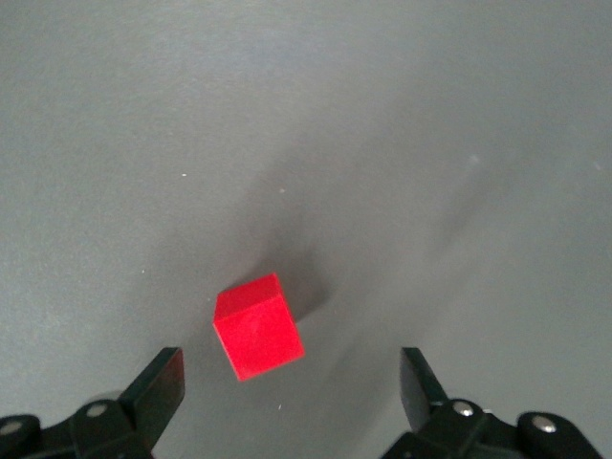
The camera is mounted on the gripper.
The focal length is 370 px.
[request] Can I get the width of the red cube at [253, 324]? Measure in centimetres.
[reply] 3.3 cm.
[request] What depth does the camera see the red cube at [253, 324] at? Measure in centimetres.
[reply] 17.0 cm.
